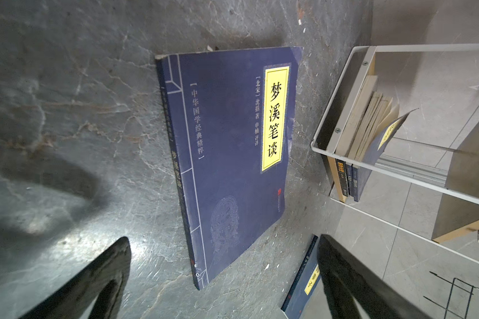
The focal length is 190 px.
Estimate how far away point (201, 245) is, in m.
0.157
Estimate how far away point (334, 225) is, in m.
0.721
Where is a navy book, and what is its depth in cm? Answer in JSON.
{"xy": [228, 92], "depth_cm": 13.6}
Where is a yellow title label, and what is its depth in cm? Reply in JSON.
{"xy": [391, 128], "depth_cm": 32.2}
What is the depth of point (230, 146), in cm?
15.2
